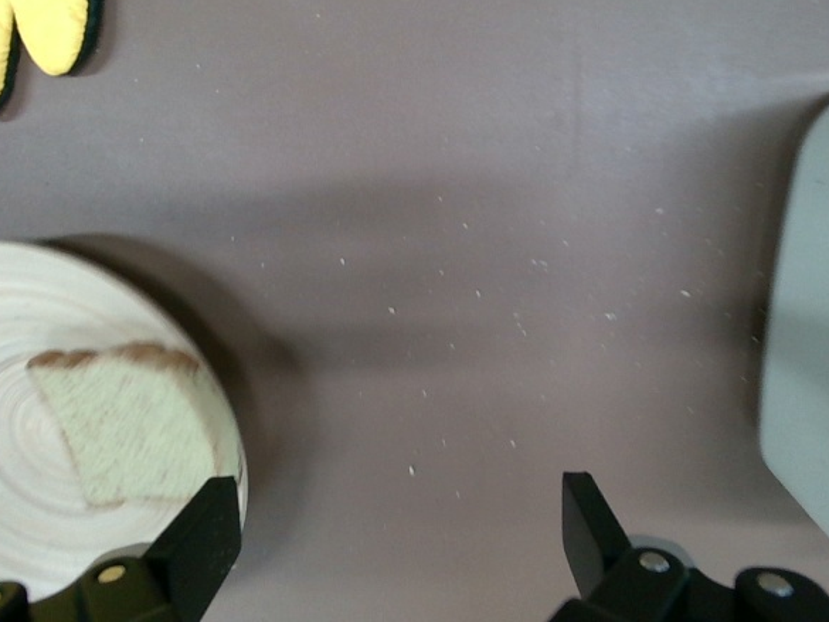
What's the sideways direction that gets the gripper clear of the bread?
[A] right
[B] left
[A]
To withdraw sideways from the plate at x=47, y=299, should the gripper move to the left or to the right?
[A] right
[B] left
[A]
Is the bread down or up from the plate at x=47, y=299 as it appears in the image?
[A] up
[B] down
[B]
